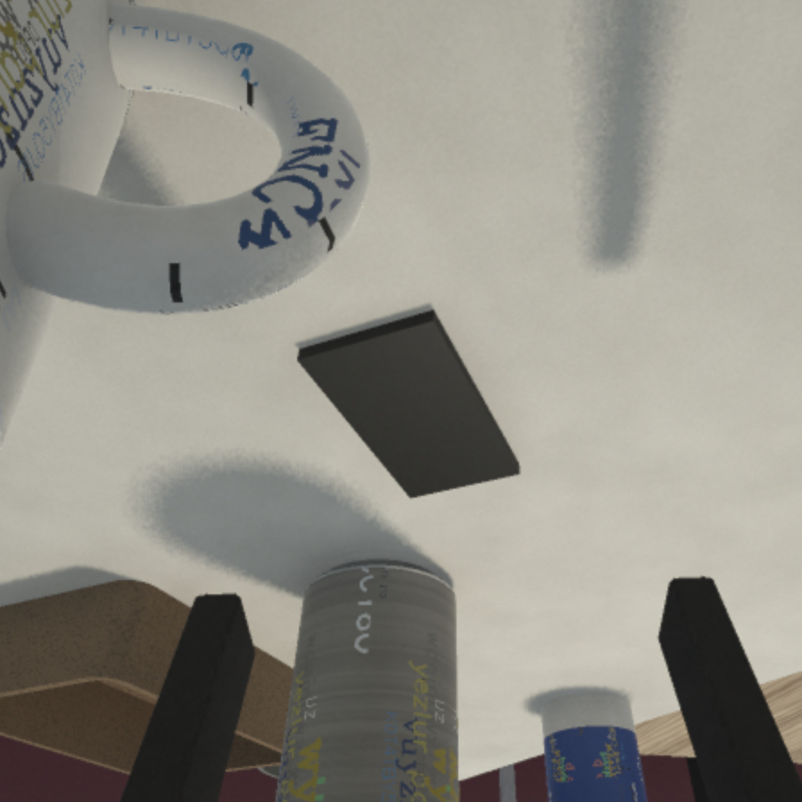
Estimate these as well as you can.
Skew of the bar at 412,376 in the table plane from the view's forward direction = 26°
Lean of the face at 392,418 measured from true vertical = 90°
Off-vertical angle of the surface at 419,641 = 0°
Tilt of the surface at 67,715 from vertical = 0°
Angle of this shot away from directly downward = 50°
